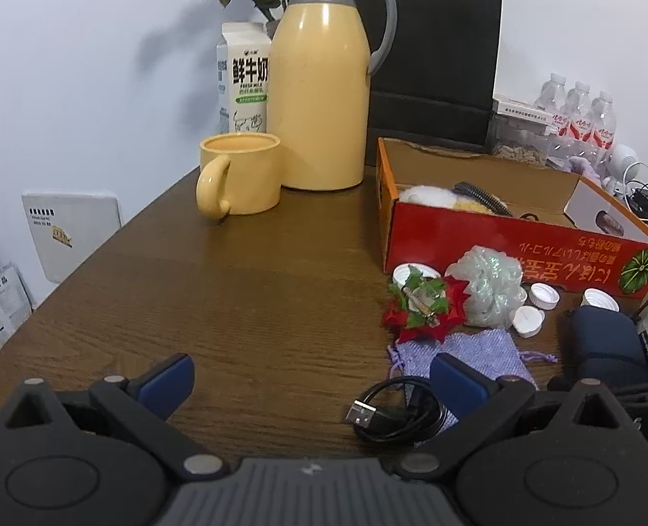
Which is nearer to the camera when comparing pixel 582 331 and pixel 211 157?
pixel 582 331

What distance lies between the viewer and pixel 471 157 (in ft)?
1.54

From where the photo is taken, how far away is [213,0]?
22.75 inches

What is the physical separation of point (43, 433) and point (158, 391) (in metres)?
0.05

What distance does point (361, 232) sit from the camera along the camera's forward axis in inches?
15.29

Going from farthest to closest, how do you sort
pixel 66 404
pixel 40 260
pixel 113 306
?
1. pixel 40 260
2. pixel 113 306
3. pixel 66 404

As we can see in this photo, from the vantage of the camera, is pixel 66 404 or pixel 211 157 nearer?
pixel 66 404

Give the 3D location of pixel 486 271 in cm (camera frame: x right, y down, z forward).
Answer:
(11.7, 0.6, 24.9)

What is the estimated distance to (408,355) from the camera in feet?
0.76

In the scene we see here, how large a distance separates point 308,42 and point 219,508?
0.46 meters

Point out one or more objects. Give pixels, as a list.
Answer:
- black cable (395, 418)

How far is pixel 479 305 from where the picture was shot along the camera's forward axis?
249 mm

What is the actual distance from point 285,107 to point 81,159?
69.2cm

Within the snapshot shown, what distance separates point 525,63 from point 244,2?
55.4cm

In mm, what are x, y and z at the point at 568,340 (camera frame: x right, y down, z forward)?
(195, 61, 243)

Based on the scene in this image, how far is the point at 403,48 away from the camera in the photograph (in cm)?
51.0

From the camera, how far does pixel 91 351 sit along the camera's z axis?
0.22 metres

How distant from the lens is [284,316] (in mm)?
271
